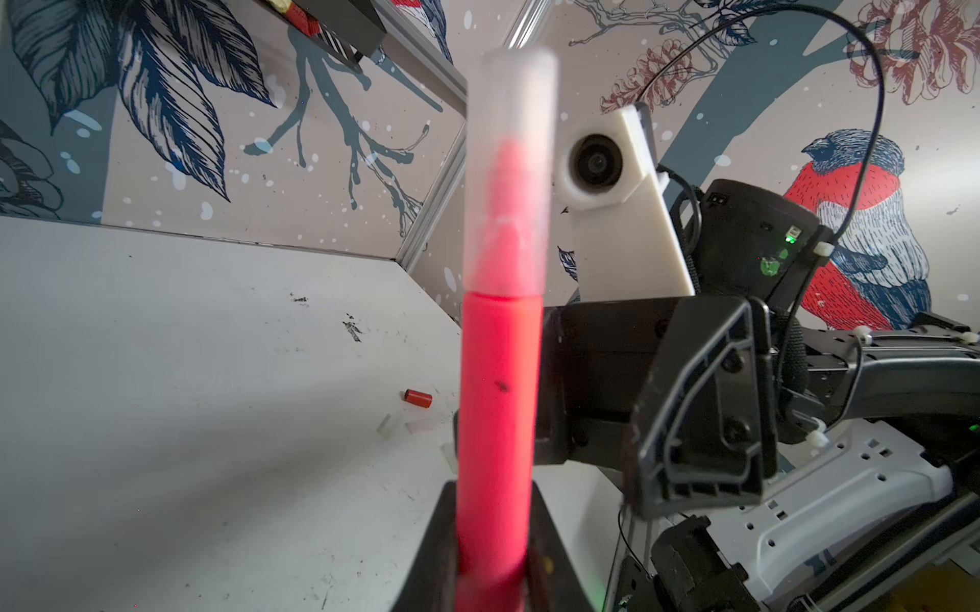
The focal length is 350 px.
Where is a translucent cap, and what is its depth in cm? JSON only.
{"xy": [512, 103], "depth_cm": 5.4}
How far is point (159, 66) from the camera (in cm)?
42.7
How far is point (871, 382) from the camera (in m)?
0.229
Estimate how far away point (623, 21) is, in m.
0.675
